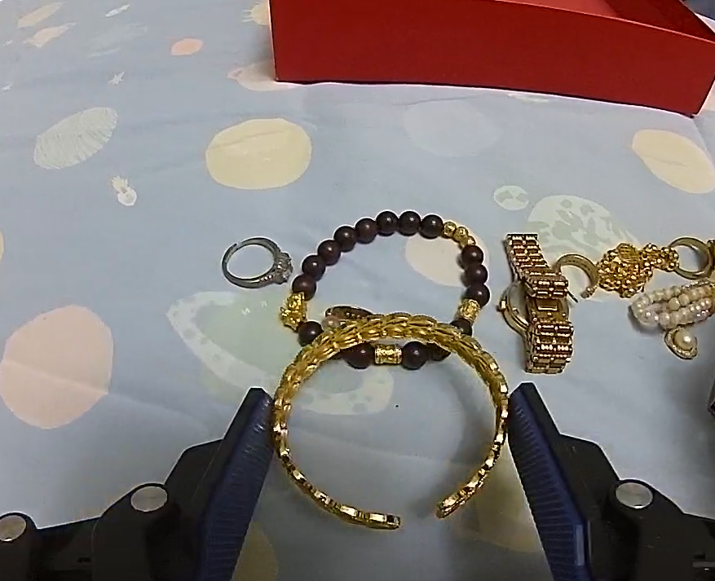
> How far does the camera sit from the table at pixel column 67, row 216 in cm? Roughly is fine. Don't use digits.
Eighteen centimetres.
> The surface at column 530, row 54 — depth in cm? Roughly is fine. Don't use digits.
Twenty-one centimetres.
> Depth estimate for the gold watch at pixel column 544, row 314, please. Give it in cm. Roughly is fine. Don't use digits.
Fifteen centimetres.
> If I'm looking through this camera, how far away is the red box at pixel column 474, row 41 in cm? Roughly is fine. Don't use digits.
Twenty-one centimetres.
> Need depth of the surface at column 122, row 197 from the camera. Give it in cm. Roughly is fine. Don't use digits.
Nineteen centimetres.
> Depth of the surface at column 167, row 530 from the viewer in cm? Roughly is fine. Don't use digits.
Seven centimetres.
